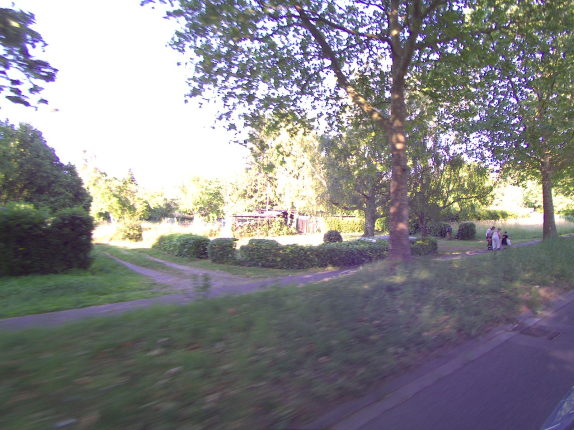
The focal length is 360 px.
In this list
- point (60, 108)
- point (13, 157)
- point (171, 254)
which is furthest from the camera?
point (13, 157)

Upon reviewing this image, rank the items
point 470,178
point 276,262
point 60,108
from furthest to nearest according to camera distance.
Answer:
point 470,178 → point 276,262 → point 60,108

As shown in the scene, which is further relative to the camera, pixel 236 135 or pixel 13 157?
pixel 13 157

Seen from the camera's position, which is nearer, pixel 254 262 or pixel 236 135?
pixel 236 135

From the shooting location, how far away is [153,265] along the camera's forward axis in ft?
52.8

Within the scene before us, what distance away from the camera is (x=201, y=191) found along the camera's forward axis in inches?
1622

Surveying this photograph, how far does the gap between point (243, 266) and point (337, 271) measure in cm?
413

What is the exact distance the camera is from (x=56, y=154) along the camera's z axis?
129ft

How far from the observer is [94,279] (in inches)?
471

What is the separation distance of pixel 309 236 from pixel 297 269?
1729 cm

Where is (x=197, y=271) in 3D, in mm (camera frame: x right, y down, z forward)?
(-3715, 2277, 14988)

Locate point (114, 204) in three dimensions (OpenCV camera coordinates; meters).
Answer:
(-14.07, -0.81, 29.60)

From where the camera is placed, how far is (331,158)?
19478mm

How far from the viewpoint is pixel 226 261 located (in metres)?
16.4

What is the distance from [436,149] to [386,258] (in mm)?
11075

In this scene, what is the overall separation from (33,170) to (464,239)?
4243 cm

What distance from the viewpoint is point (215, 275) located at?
553 inches

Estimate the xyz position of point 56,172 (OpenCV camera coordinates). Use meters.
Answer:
(-23.89, -4.31, 37.85)

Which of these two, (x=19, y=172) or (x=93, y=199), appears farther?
(x=19, y=172)

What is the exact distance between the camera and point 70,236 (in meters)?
13.8

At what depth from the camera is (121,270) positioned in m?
14.9

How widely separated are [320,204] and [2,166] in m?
29.0

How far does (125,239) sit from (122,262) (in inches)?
317
